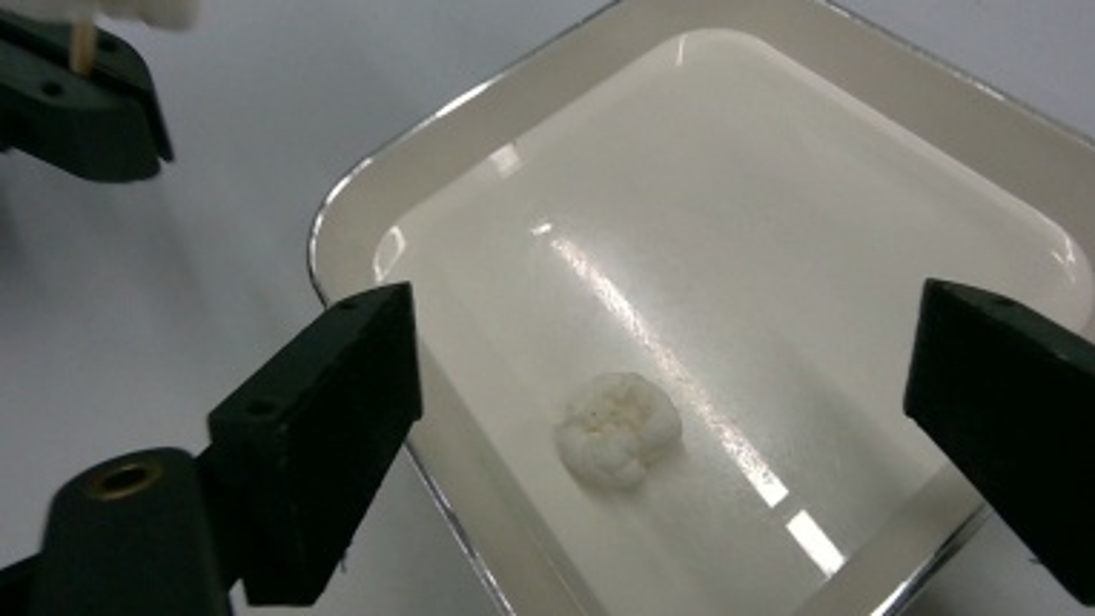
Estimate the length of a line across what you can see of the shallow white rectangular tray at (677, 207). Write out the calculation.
True span ≈ 15.3 cm
Edges: (443, 498), (1051, 124)
Span in pixels = sqrt((1051 - 443)^2 + (498 - 124)^2) = 714 px
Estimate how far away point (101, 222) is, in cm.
19.6
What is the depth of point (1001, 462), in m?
0.08
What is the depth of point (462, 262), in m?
0.16
